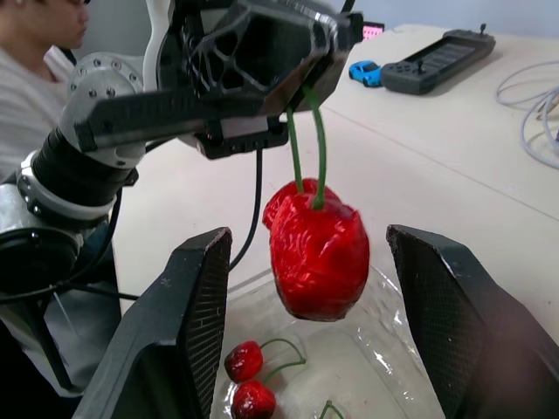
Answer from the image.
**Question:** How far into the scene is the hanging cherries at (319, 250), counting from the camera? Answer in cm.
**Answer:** Close to 8 cm.

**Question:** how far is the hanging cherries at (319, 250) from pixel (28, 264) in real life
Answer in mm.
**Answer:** It comes to 256 mm.

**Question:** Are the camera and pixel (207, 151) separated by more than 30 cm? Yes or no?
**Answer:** No.

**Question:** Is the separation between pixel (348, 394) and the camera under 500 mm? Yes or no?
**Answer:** Yes.

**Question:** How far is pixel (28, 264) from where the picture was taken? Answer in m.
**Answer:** Pixel (28, 264) sits about 0.25 m away.

